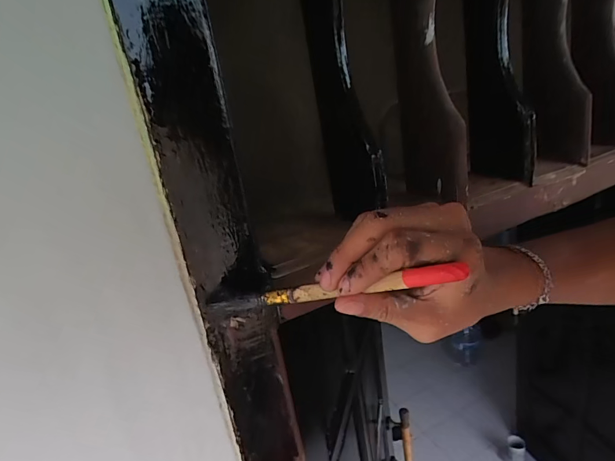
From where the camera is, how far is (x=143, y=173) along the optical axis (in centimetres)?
23.6

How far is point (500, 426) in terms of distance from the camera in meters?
2.236

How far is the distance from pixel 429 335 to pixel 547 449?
2243mm

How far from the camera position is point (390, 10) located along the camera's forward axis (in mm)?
314

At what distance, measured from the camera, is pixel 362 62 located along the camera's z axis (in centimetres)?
41.8

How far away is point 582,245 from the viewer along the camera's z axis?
0.312 m

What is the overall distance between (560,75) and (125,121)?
0.520 metres

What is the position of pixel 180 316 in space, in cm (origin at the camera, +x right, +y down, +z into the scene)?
(-9.0, 6.1, 26.7)

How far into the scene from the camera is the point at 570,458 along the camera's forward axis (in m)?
1.835

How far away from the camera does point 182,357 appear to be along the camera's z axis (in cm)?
27.5

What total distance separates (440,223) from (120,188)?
19.7cm

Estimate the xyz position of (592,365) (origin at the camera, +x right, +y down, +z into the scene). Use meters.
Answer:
(1.086, 0.516, 1.443)

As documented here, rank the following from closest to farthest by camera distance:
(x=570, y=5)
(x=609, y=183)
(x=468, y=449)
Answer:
(x=570, y=5), (x=609, y=183), (x=468, y=449)

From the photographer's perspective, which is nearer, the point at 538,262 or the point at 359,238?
the point at 359,238

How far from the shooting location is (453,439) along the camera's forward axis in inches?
88.23

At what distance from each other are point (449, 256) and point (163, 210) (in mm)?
177

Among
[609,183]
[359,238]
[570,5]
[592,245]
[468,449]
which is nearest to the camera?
[359,238]

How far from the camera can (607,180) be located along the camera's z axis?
1.532 feet

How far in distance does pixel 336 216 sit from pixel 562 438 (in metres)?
2.145

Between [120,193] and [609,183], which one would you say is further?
[609,183]

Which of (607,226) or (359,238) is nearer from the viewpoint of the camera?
(359,238)

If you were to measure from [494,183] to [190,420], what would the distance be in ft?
1.219

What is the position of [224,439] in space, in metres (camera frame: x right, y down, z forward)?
(-0.066, 0.168, 0.304)
